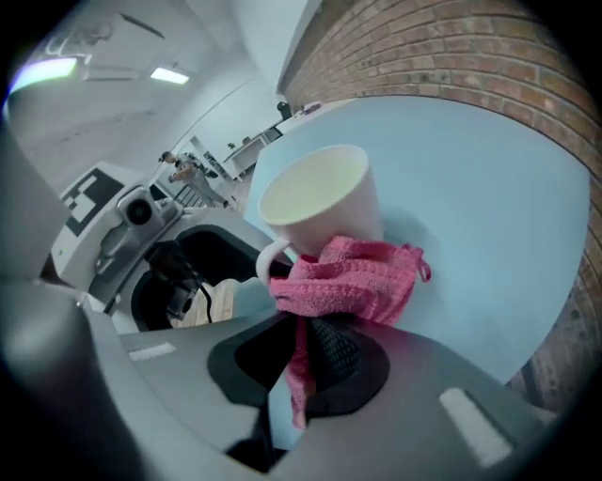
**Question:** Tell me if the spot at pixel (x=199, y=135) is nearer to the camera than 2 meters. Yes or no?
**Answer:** No.

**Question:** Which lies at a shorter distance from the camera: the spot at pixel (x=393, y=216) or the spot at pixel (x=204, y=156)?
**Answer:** The spot at pixel (x=393, y=216), by the look of it.

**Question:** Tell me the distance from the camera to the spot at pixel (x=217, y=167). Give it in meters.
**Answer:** That's 3.8 meters.

